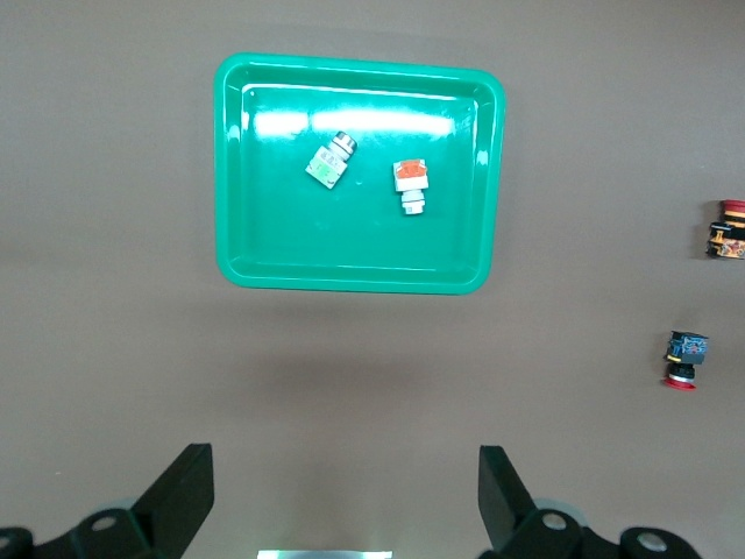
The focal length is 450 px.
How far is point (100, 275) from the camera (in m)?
0.554
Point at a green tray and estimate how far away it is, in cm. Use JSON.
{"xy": [291, 233], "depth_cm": 56.2}
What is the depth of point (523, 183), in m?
0.571
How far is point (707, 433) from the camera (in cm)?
66.3
